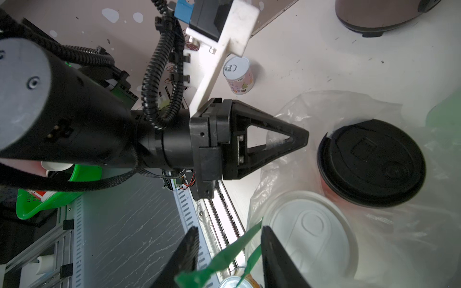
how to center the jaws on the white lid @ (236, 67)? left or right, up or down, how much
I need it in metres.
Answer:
0.014 metres to the right; 0.062 metres up.
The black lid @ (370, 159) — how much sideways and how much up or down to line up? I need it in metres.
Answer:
0.136 metres to the right; 0.004 metres up.
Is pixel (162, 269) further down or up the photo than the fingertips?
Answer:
Down.
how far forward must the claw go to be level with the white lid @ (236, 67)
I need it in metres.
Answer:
0.406 metres.
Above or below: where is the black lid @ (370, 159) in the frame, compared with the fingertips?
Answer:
Above.
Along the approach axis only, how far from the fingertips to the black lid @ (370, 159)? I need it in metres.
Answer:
0.071 metres.
